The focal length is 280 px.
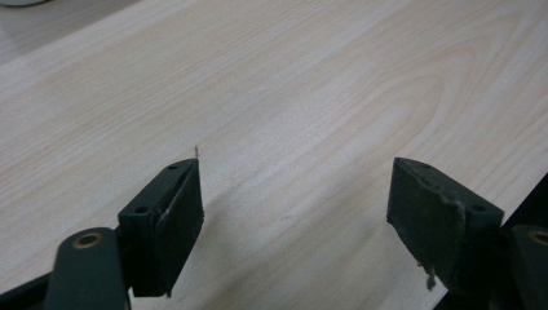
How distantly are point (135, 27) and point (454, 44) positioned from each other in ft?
0.573

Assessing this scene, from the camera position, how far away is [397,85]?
0.139 metres

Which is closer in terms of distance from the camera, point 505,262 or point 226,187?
point 505,262

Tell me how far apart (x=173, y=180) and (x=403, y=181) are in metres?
0.066

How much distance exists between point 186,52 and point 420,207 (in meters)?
0.131

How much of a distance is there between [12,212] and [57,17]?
11.2 cm

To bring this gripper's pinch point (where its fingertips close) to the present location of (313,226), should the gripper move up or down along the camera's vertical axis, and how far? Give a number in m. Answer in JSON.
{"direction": "down", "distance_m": 0.021}

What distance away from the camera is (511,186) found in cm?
11.8

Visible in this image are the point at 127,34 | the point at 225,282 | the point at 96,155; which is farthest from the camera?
the point at 127,34

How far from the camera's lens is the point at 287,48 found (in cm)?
14.9

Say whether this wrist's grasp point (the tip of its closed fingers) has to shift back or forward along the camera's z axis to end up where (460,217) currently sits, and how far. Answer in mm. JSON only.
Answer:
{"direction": "back", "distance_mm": 52}

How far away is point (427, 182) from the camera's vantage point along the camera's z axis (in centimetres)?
7.3

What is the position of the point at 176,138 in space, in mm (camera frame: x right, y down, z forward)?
(-44, -7, 127)

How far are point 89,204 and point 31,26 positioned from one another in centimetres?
11.6

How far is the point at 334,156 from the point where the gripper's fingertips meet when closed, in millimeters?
21

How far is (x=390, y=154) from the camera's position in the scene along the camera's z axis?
0.124m

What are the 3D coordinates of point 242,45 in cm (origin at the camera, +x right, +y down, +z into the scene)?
(-1.7, -5.8, 14.9)

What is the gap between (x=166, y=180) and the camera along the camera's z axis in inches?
3.05

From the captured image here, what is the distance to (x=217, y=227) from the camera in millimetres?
111

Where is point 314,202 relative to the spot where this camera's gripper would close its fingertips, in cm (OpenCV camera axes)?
(0.7, 1.2, 0.2)

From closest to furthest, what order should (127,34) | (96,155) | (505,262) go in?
1. (505,262)
2. (96,155)
3. (127,34)

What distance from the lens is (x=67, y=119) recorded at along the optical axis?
5.16 inches

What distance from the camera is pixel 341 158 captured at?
12.3 cm

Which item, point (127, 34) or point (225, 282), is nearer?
point (225, 282)

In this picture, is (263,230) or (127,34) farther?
(127,34)

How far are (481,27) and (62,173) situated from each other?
8.82 inches

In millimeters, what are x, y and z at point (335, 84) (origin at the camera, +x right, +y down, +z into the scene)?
(30, -35, 139)
